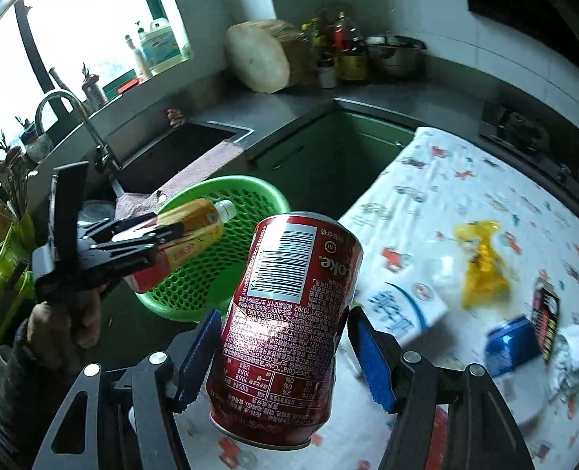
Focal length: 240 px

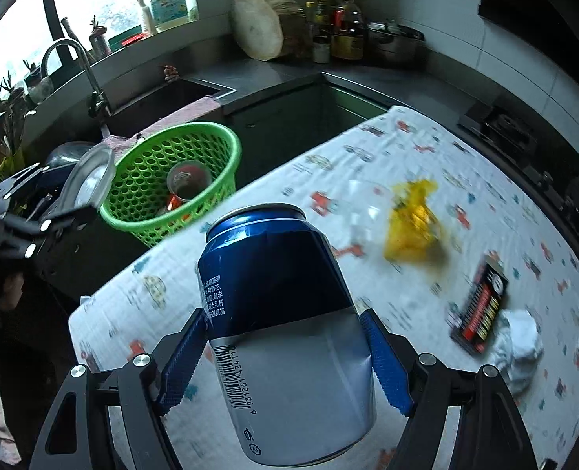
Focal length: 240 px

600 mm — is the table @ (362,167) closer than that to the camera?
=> Yes.
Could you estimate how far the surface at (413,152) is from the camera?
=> About 374 mm.
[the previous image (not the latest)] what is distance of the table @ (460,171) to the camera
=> About 357 mm.
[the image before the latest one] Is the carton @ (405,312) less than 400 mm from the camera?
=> Yes.
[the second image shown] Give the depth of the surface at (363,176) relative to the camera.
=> About 335 mm.
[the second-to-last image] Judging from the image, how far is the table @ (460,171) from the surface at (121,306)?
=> About 759 mm.
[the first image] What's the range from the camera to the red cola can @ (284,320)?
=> About 89 mm.
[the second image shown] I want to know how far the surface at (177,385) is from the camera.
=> About 67 mm.
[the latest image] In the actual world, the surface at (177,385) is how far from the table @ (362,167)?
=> About 354 mm.
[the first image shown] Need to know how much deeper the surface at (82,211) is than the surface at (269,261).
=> About 391 mm.
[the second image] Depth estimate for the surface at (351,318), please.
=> About 92 mm.
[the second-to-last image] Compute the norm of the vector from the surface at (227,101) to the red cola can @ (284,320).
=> About 951 mm.
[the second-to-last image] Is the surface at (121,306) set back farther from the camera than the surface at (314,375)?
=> Yes.
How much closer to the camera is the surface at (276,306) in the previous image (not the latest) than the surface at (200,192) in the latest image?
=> 383 mm.
